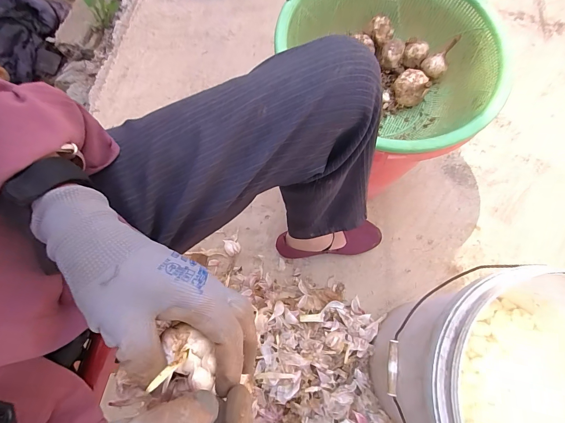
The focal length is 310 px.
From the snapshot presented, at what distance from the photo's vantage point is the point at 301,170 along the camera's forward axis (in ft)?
1.095

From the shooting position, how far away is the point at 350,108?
0.286m

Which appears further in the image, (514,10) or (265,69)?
(514,10)

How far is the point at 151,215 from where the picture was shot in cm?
29.9

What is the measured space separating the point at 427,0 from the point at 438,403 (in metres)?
0.645

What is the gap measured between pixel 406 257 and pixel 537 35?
878 millimetres

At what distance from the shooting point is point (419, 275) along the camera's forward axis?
725 mm

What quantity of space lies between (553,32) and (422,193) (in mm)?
765

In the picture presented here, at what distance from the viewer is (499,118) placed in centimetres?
87.5

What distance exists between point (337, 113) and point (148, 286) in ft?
0.692

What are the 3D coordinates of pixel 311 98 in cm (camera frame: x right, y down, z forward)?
(2.5, -10.0, 27.7)

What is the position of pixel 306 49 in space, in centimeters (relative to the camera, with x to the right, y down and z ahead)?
(2.1, -14.7, 28.5)

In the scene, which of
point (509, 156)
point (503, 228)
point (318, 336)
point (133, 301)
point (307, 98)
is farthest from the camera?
point (509, 156)

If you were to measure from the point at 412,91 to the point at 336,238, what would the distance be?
313 mm

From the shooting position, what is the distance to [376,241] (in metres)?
0.707

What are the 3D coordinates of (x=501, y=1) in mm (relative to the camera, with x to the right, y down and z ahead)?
(707, -678, 1027)

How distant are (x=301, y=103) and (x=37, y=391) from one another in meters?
0.327

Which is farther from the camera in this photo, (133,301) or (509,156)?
(509,156)

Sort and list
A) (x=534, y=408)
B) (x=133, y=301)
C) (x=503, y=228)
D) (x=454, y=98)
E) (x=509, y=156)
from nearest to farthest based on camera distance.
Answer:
(x=133, y=301), (x=534, y=408), (x=454, y=98), (x=503, y=228), (x=509, y=156)

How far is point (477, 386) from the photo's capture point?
1.618 ft

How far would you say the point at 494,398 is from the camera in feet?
1.585

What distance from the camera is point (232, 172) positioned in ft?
0.993

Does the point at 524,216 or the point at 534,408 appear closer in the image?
the point at 534,408
